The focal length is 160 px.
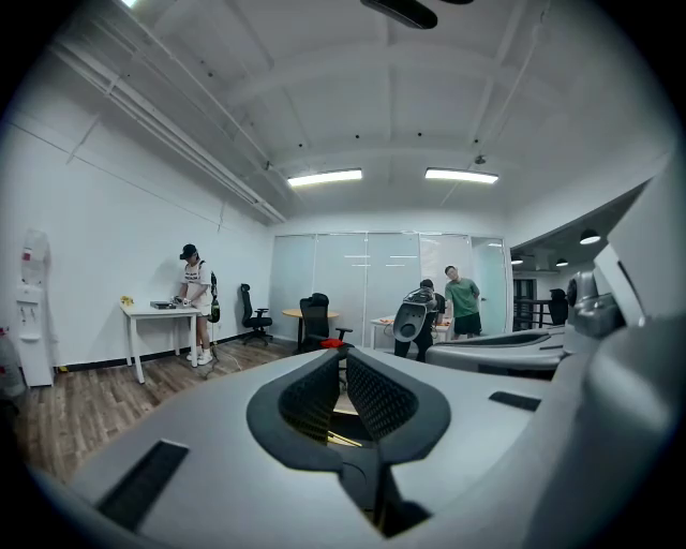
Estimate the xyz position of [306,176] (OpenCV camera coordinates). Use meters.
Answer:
(-0.569, -1.470, 2.242)

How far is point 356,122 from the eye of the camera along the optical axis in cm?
207.4

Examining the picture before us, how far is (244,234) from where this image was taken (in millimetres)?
2992

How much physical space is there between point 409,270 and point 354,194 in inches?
81.52

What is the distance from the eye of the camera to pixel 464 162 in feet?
7.74

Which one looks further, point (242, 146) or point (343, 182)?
point (343, 182)

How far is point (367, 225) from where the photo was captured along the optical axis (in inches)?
130.23

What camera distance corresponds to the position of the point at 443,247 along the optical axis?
2.98 m

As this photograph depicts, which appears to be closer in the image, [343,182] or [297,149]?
[297,149]

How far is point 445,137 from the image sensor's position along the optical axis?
208.7 centimetres

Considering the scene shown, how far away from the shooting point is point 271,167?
2021mm

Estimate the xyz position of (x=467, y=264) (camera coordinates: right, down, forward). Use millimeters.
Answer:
(2555, -163, 2851)

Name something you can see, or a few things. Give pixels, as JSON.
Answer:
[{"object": "white desk", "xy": [150, 316]}]

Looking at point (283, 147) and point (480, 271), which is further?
point (480, 271)

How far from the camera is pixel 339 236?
11.074ft

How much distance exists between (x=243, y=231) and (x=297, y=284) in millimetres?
1588

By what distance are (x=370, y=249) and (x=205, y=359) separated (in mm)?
3298

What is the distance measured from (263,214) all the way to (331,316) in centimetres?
285.6
